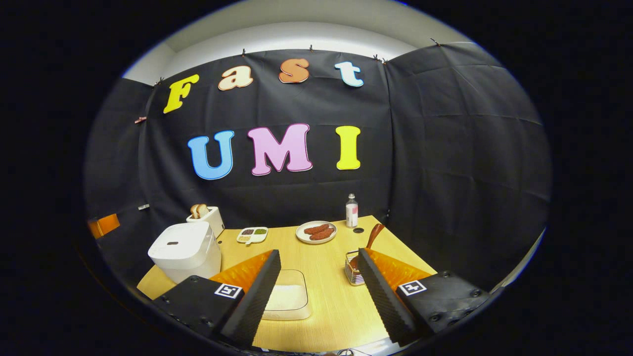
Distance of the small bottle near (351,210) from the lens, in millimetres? approx. 760 mm
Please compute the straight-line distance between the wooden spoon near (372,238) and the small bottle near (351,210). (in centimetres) approx. 34.1 cm
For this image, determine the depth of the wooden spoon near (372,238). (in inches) approx. 16.6 in
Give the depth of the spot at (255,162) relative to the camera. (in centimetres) approx. 83.4 cm
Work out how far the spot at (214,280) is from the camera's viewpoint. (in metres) approx. 0.070 m
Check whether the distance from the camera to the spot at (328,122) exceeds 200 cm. no
